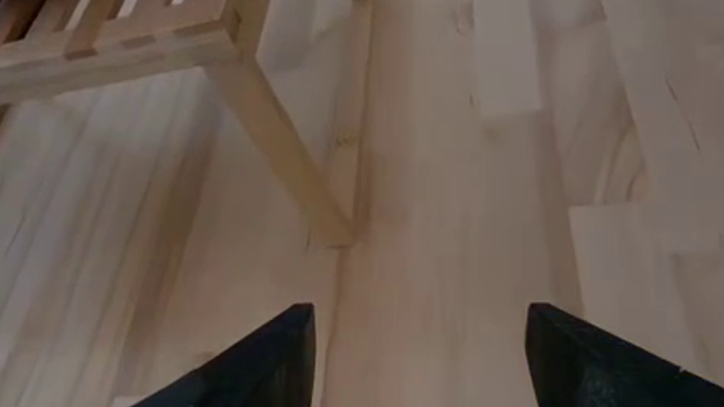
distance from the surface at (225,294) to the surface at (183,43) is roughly 18 cm
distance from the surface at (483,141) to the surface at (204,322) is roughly 22 cm
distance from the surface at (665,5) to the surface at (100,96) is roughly 49 cm
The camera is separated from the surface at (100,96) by 52 cm.
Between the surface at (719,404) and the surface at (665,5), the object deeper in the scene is the surface at (665,5).
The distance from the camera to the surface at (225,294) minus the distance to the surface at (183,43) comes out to 13 cm.
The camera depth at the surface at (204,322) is 34 cm.
